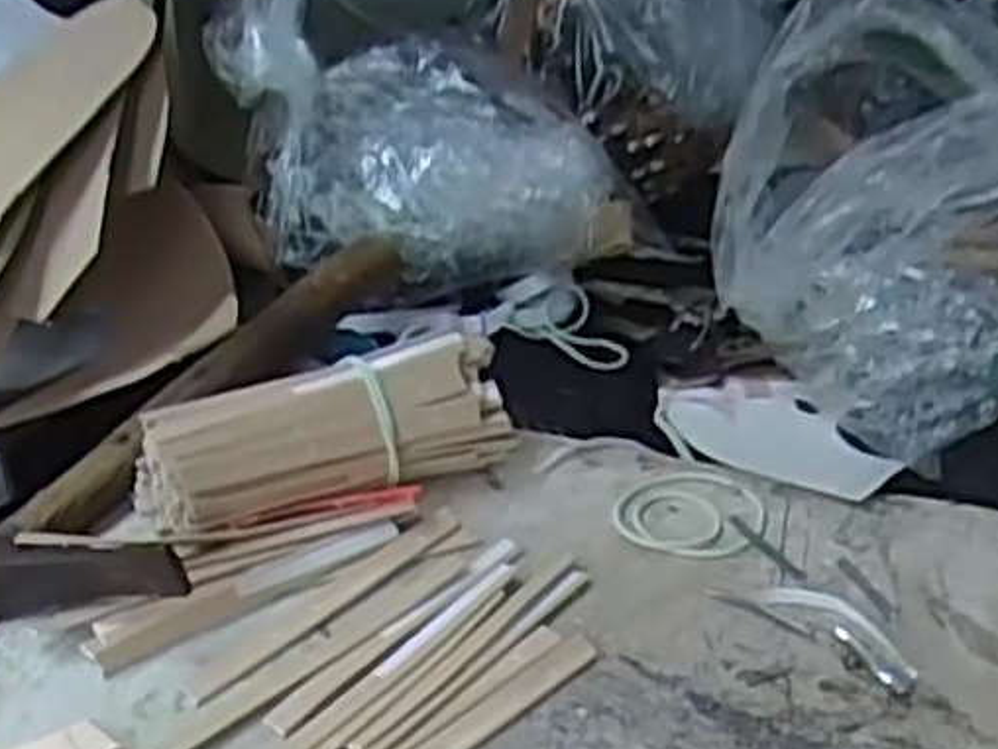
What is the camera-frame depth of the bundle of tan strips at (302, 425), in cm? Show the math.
Opposite edges: (134, 481), (499, 393)
Actual size across the line of sight ~ 12.4 cm
Size in the image = sqrt((499 - 134)**2 + (481 - 393)**2) = 375 px
Focal length ~ 1270 px
Distance = focal length * actual size / size in the image = 1270 * 12.4 / 375 = 42.0 cm
